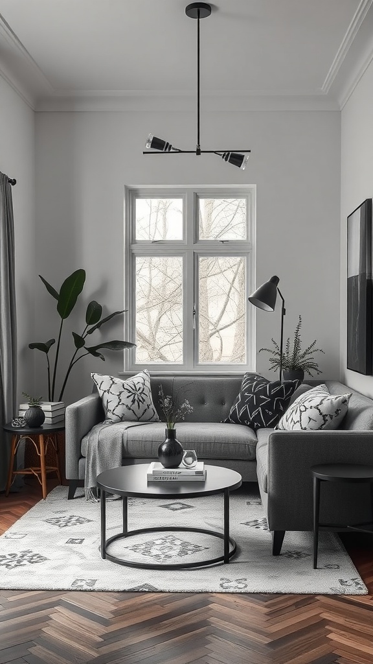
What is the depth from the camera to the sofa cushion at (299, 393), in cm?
476.2
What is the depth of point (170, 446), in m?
3.311
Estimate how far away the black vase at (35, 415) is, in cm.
441.0
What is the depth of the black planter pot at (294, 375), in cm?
496.9
